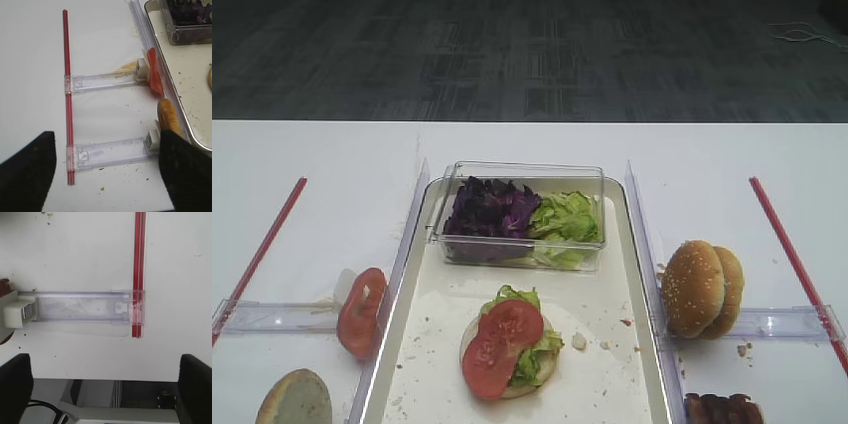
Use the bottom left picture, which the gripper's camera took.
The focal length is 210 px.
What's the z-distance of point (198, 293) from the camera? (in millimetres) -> About 228 mm.
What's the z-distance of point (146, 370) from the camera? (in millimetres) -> About 259 mm.
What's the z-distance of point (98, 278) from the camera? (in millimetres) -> About 228 mm.
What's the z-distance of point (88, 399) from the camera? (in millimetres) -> About 614 mm.
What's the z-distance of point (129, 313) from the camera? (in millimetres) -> About 237 mm.
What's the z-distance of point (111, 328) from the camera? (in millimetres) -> About 245 mm.
